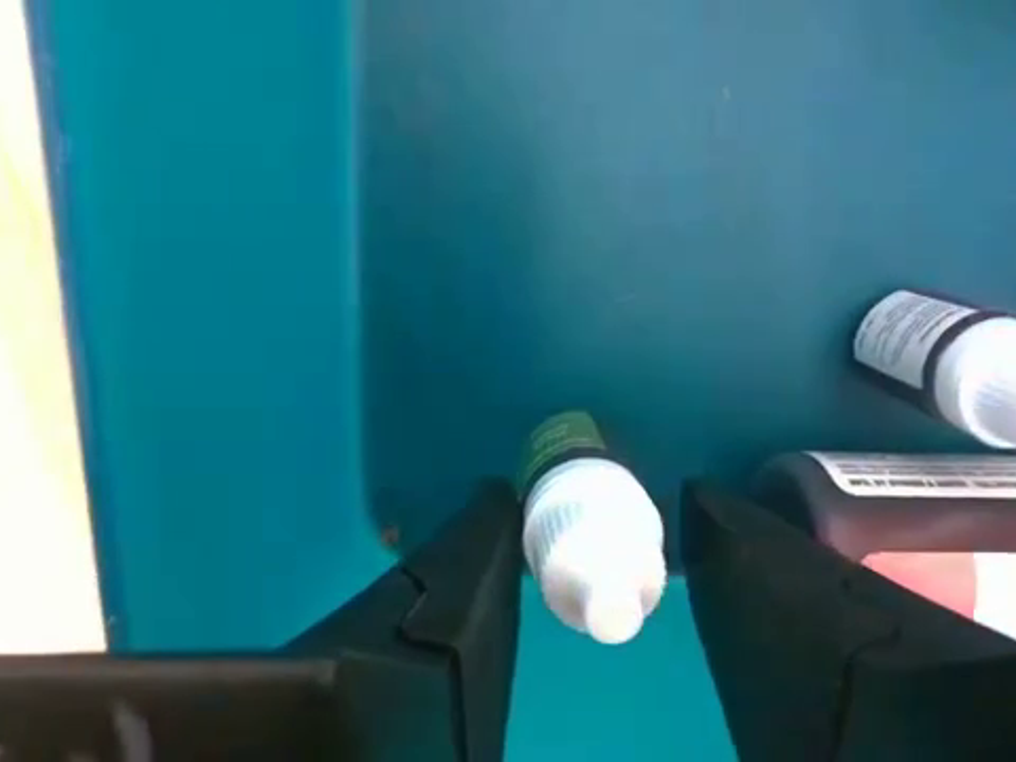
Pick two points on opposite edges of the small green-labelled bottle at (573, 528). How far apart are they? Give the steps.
True size ≈ 1.8 cm
Opposite edges: (523, 533), (660, 521)
Size in the image = √((660 - 523)² + (533 - 521)²) = 138 px
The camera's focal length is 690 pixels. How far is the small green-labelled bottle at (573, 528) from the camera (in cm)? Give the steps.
Distance = focal length × true size / size in the image = 690 × 1.8 / 138 = 9.0 cm
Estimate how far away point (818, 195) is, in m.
0.12
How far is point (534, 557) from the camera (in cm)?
8.8
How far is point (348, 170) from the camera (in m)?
0.11
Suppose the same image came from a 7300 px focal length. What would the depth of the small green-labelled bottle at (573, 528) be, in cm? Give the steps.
Distance = focal length × true size / size in the image = 7300 × 1.8 / 138 = 95.2 cm
